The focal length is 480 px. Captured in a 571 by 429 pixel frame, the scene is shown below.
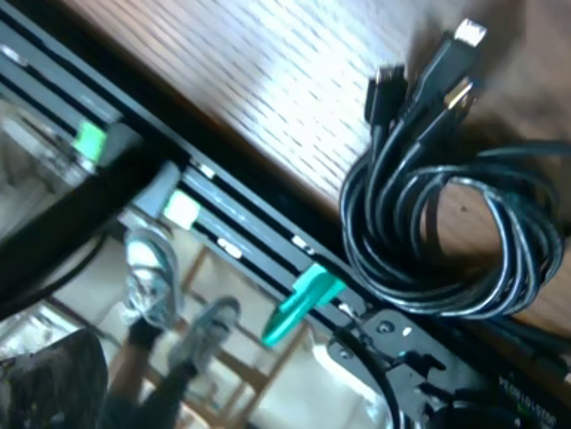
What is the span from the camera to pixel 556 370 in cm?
26.8

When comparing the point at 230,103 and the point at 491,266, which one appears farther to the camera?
the point at 230,103

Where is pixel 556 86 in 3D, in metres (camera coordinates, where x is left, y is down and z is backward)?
(-0.112, -0.053, -0.186)

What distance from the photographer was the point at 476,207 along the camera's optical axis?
23.3cm

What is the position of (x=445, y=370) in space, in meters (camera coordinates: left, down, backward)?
(-0.091, 0.088, -0.267)

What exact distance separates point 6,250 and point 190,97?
0.373 feet

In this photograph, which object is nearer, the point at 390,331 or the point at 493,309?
the point at 493,309

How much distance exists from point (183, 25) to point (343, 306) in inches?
6.90

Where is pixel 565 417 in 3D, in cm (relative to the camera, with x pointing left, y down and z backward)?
(-16.5, 12.0, -27.0)

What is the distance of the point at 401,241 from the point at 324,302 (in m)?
0.062

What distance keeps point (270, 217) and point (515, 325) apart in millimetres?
153

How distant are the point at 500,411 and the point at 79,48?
11.66 inches

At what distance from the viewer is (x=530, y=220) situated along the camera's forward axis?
20.2 centimetres

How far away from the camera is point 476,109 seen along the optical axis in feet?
0.672

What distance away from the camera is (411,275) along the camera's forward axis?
0.249m

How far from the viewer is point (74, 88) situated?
263mm

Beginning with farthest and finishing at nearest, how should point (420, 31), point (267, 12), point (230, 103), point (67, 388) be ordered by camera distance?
point (230, 103) > point (267, 12) > point (420, 31) > point (67, 388)

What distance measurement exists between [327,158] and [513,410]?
0.173 m

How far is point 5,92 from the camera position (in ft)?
0.943

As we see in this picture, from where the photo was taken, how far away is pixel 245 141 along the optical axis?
26.5 cm

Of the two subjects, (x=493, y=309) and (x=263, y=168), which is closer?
(x=493, y=309)

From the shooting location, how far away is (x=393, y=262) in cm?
24.7

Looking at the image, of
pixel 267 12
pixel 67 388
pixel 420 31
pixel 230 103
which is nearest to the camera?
pixel 67 388
